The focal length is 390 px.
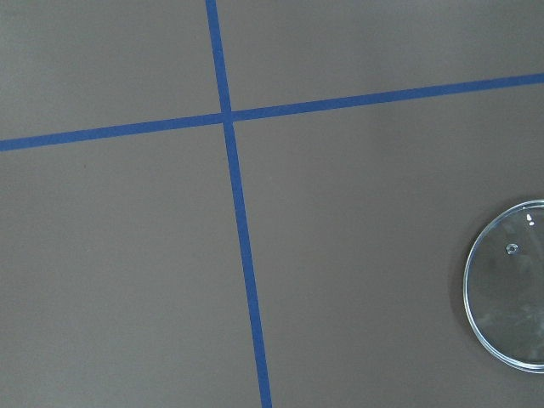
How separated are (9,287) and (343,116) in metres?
0.36

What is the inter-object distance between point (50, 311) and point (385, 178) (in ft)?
1.13

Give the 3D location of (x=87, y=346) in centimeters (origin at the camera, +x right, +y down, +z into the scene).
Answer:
(-17.5, 13.3, 37.2)

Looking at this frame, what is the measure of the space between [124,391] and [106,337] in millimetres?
55

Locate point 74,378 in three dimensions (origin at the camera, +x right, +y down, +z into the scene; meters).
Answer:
(-0.187, 0.163, 0.371)

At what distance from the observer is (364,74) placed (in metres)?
0.39

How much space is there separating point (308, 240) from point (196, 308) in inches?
4.99

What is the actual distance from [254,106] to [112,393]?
306 millimetres

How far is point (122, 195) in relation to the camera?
0.38 metres

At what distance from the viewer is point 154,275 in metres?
0.38

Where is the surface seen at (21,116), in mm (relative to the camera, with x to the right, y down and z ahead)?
(-234, -84, 368)

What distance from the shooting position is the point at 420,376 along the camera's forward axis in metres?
0.40

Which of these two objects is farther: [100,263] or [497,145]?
[497,145]

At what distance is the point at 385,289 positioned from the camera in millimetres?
392

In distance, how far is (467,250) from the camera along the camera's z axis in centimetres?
39.8

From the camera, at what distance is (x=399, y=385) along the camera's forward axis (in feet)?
1.29

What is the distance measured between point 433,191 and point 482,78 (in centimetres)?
12.6

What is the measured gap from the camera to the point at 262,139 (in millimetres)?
384

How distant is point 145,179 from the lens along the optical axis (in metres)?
0.38

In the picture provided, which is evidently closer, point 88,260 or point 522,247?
point 88,260

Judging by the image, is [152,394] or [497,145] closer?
[152,394]
